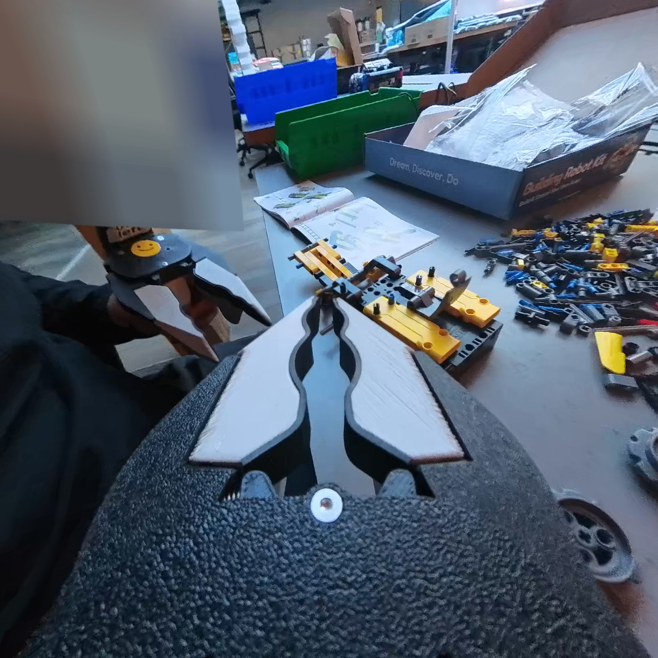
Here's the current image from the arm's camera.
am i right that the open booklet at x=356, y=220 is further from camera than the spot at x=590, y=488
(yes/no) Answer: Yes.
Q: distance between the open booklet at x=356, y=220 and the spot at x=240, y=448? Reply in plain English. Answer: My estimate is 38.8 centimetres.
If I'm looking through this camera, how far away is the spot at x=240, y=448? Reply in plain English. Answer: About 6.6 centimetres from the camera.
